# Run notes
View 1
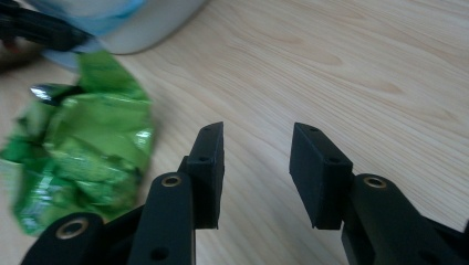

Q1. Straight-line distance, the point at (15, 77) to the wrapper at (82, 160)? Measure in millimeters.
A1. ~191mm

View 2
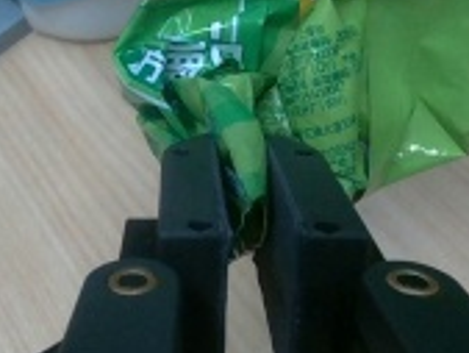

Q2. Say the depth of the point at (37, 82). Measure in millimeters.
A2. ~256mm

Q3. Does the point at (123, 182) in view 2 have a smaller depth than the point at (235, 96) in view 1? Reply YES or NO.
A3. NO

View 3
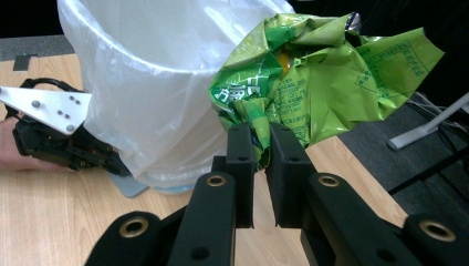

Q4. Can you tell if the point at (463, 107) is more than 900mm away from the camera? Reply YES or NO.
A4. YES

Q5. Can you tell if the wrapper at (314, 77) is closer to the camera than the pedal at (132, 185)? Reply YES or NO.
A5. YES

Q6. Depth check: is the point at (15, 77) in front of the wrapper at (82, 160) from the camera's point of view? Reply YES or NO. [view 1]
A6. NO

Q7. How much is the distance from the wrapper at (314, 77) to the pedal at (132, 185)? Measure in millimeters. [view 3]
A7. ~307mm

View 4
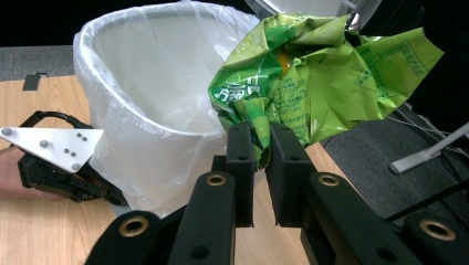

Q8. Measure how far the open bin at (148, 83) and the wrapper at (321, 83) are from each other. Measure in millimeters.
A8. ~267mm

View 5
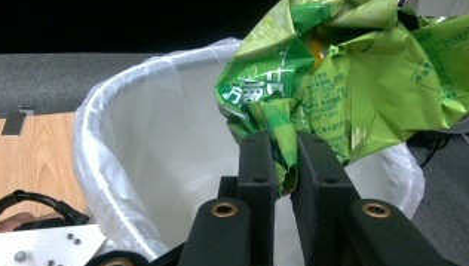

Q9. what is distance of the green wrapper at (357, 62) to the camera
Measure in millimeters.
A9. ~124mm

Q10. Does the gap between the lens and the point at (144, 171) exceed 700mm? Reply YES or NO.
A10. NO

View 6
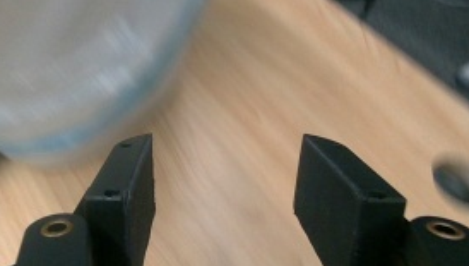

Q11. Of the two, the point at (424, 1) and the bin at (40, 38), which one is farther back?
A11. the point at (424, 1)

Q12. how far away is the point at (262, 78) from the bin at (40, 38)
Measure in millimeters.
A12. ~235mm

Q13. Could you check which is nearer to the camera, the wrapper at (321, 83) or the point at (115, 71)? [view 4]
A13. the wrapper at (321, 83)

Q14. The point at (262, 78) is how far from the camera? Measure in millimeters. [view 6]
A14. ~361mm

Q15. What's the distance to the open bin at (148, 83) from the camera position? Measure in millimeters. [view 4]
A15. ~334mm

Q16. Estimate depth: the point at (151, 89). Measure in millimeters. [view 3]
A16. ~172mm

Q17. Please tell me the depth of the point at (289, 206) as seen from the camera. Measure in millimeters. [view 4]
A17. ~80mm

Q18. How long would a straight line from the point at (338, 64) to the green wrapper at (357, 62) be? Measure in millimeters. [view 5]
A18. ~10mm

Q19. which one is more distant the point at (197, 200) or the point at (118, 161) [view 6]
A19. the point at (197, 200)

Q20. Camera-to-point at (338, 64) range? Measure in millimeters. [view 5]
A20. ~120mm

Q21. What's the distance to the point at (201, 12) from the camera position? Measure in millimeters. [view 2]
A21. ~123mm

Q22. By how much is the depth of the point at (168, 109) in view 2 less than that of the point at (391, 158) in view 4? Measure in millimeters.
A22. 1381mm

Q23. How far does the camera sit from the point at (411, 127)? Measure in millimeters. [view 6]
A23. ~359mm

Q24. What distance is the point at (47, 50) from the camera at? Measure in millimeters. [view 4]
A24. ~1226mm

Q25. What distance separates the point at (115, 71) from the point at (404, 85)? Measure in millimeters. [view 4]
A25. ~266mm

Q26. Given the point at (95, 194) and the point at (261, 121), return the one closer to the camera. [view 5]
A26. the point at (261, 121)

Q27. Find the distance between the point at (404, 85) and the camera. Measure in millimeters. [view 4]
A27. ~121mm

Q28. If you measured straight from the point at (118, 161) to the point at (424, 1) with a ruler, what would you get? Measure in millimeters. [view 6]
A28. ~1933mm

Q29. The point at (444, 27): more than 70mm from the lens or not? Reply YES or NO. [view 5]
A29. YES

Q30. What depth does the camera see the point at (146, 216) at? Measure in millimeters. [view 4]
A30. ~59mm

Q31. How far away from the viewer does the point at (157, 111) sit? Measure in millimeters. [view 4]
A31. ~386mm

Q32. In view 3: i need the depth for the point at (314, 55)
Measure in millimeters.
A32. ~117mm

